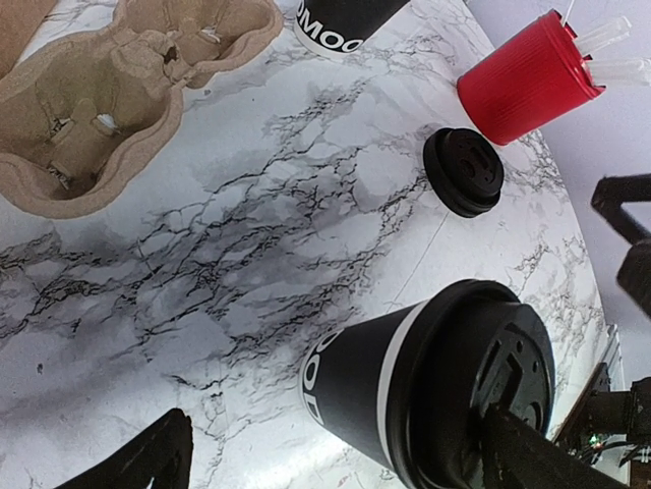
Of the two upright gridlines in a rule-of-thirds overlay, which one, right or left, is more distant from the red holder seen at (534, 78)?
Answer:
left
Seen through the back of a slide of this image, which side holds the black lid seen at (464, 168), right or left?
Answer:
left
